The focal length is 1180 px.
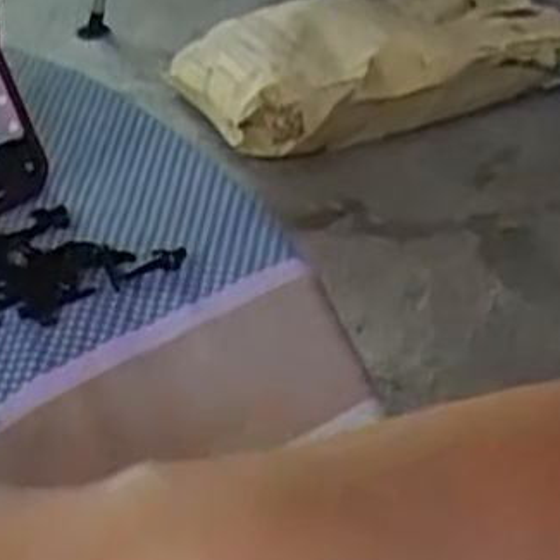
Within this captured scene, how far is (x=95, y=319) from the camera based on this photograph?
0.450 metres

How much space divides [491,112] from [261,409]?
77.19 inches

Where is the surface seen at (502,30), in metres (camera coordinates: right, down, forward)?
(0.432, -0.483, 2.424)

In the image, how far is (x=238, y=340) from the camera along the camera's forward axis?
431 millimetres

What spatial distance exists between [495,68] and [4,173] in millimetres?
1859

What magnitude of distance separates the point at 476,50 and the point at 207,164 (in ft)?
6.033

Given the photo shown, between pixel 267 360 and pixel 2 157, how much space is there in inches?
7.22

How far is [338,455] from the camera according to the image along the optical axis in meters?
0.297

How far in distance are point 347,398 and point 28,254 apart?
156mm

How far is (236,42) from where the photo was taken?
228.5 centimetres

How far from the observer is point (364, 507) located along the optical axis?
0.940 feet

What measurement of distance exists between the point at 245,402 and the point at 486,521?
0.127 meters

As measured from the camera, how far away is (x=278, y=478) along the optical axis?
278 mm

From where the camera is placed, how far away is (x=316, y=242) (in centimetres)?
200.2

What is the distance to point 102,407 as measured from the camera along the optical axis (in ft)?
1.319

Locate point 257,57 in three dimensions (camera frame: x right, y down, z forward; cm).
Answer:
(-4.5, -41.3, 228.4)

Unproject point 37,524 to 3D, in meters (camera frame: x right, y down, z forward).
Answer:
(-0.055, 0.055, 0.257)

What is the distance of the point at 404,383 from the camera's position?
1.709 metres
